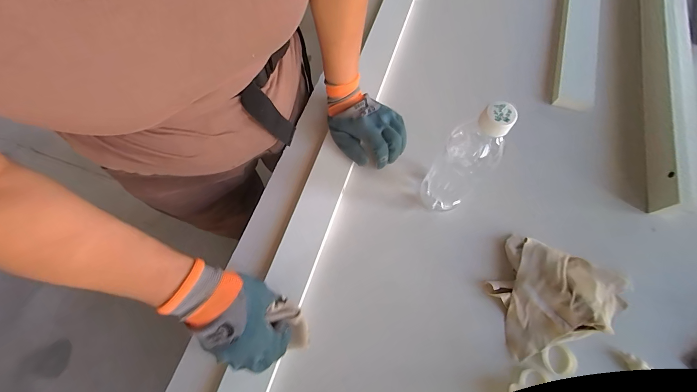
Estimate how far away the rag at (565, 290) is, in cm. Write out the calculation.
Edge pixels: (486, 284), (626, 284)
Physical size ≈ 19.9 cm
Apparent size = 626 - 486 = 140 px
Focal length ≈ 300 px
Depth = focal length * physical size / apparent size = 300 * 19.9 / 140 = 42.6 cm
